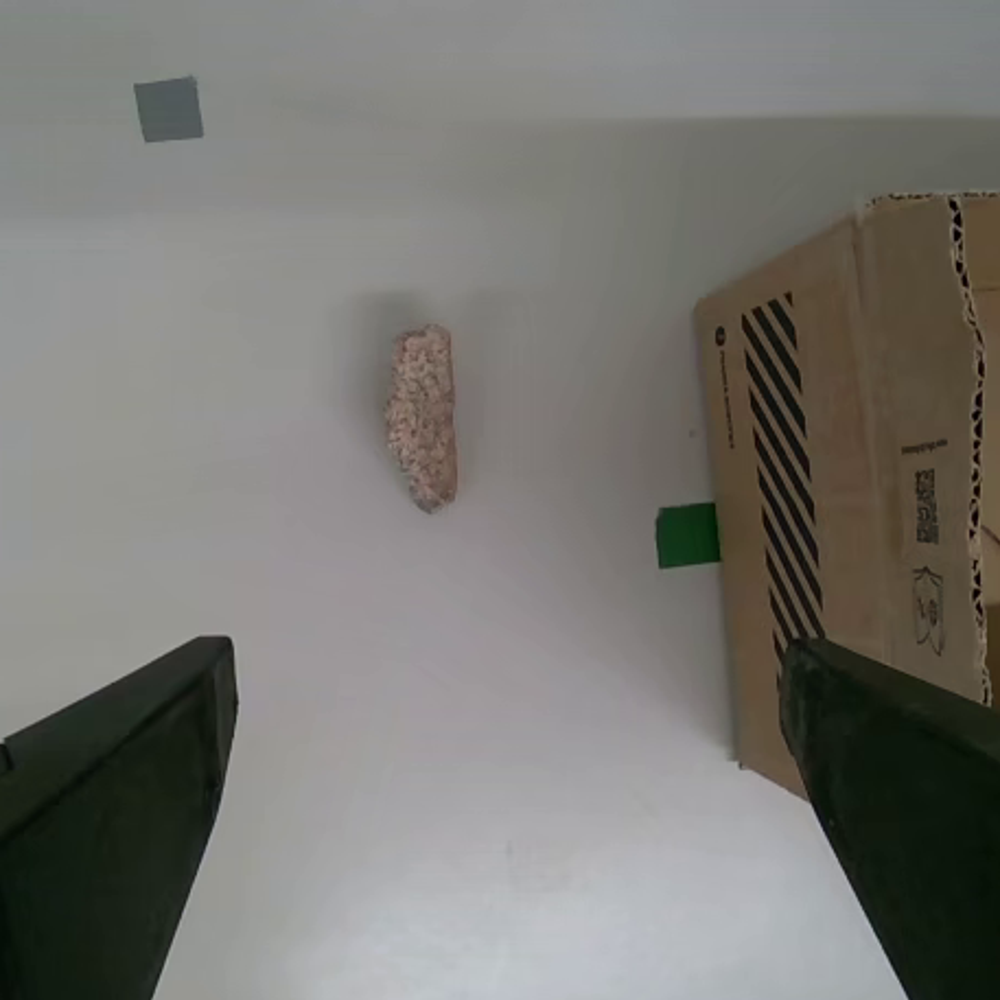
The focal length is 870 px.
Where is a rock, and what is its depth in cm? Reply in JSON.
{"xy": [421, 436], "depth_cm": 32.2}
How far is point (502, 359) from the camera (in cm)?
34.6
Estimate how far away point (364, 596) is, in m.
0.340
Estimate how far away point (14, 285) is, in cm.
31.8
